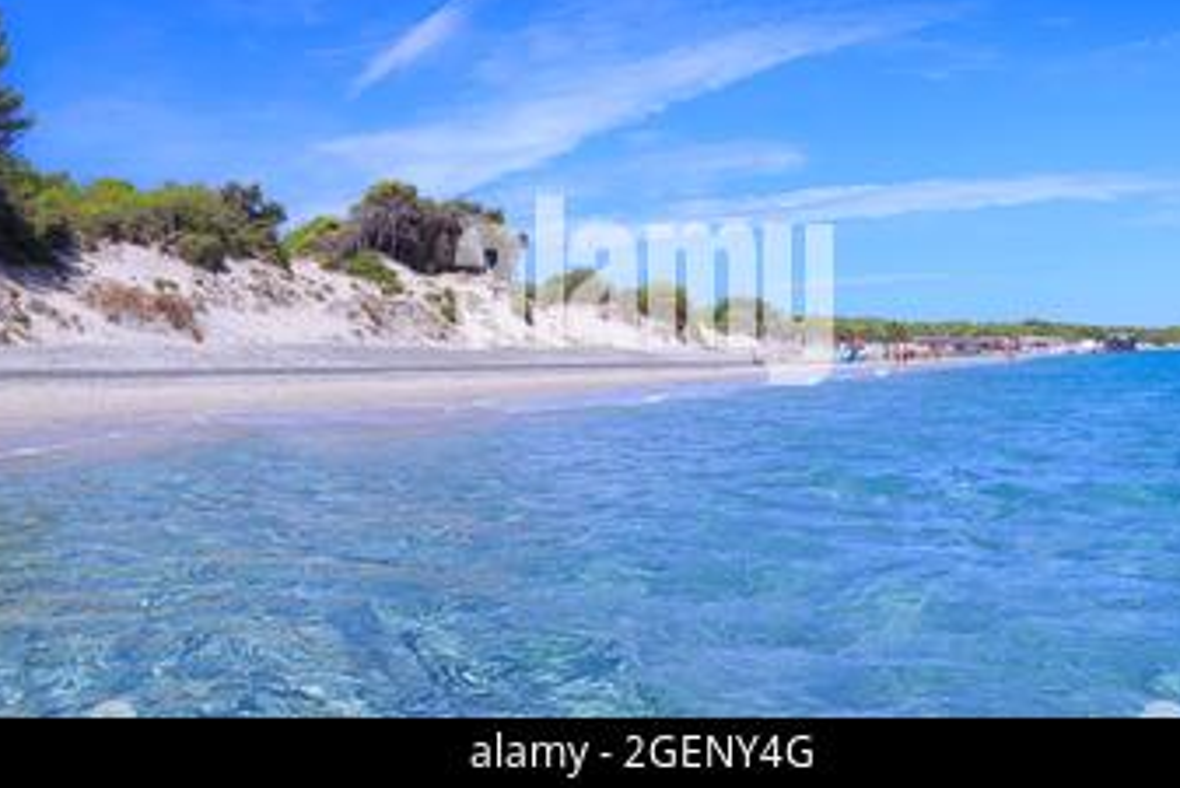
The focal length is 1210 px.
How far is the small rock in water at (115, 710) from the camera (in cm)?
569.3
